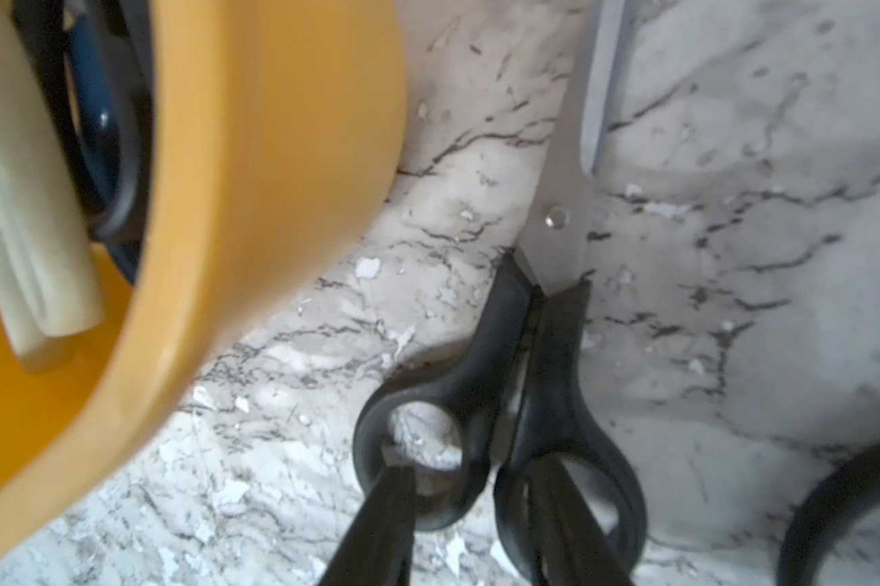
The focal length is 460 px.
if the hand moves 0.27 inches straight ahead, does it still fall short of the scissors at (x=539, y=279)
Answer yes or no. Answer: Yes.
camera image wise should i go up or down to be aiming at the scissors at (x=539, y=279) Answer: Up.
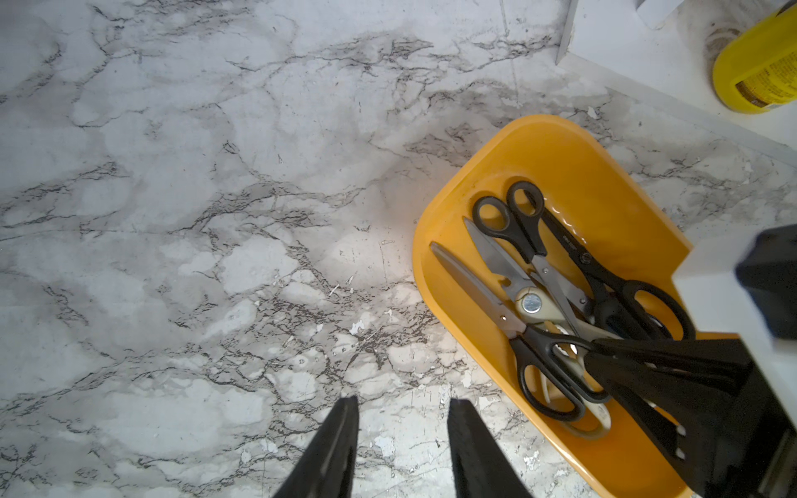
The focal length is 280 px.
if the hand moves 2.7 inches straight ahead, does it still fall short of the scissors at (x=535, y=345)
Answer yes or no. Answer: Yes.
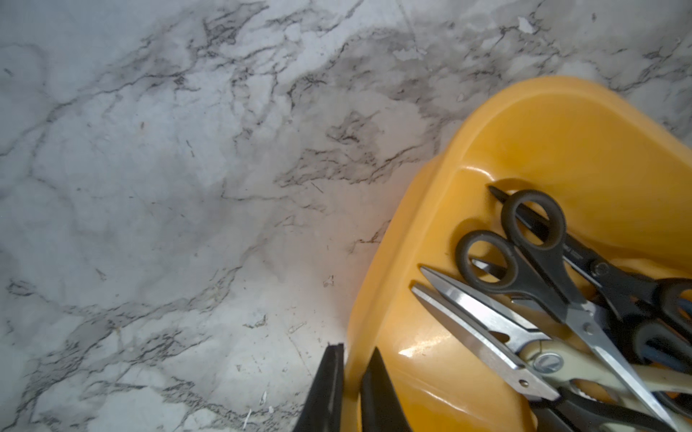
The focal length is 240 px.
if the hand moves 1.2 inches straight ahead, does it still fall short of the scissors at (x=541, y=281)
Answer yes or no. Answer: Yes.
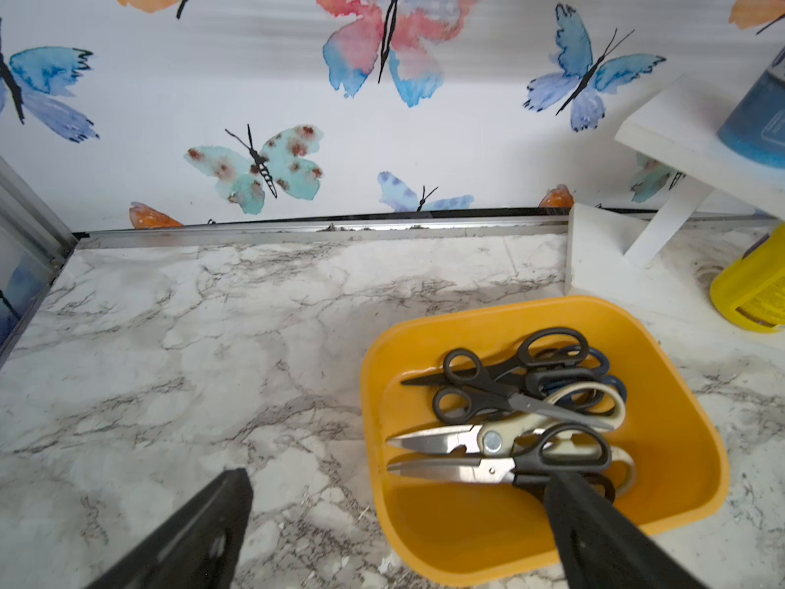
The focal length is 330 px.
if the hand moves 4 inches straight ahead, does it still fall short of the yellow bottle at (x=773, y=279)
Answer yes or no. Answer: Yes.
